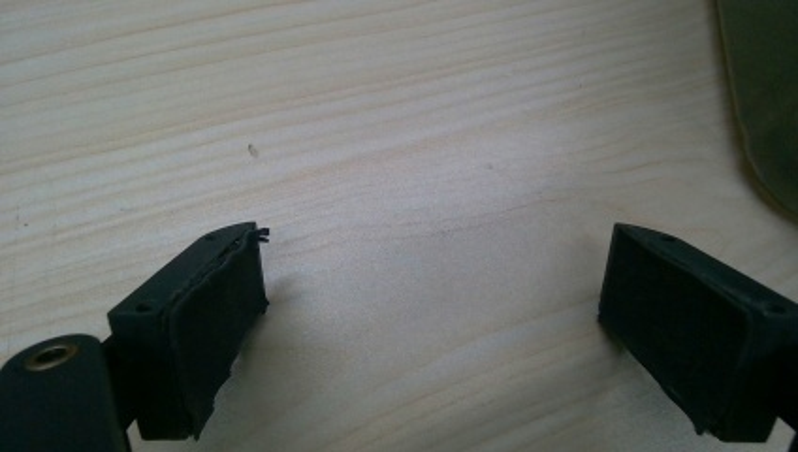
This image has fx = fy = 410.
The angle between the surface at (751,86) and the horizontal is 7 degrees.
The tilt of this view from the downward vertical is 26 degrees.
